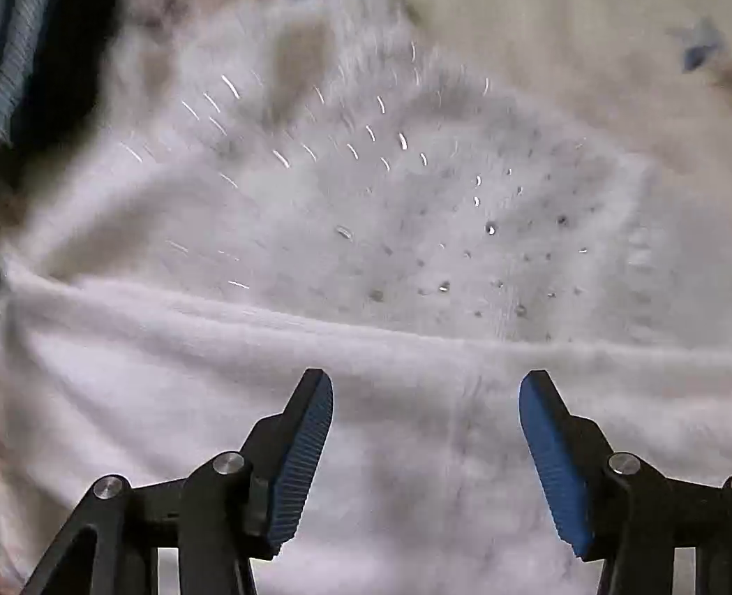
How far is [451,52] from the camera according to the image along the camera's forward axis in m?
0.166

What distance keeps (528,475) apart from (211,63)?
0.808 ft

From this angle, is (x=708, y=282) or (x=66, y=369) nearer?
(x=708, y=282)

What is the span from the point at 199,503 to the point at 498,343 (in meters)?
0.114

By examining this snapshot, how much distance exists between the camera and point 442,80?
0.162 m

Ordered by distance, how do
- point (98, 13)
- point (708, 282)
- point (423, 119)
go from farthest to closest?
point (98, 13) > point (423, 119) > point (708, 282)

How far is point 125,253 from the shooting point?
0.212 meters

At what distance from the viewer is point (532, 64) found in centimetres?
15.7

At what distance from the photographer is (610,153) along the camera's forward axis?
0.443ft

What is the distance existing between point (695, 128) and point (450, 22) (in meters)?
0.124

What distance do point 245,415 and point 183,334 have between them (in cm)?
4.8

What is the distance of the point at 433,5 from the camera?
0.170 metres

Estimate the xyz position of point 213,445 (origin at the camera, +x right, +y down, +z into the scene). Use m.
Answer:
(-0.070, 0.066, 0.177)

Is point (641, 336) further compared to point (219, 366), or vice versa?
point (219, 366)

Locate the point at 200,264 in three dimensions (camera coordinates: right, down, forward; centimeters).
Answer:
(-7.9, -1.4, 19.3)

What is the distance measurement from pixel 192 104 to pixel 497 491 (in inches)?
9.09

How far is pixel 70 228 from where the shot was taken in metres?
0.222

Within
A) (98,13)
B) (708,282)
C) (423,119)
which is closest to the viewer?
(708,282)

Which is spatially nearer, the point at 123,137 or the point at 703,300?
the point at 703,300

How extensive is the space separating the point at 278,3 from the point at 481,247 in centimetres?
17.2

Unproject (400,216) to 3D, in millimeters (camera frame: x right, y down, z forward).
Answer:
(14, -32, 167)

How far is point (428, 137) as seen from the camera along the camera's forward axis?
16.5 cm

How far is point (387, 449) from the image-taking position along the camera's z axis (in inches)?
6.00
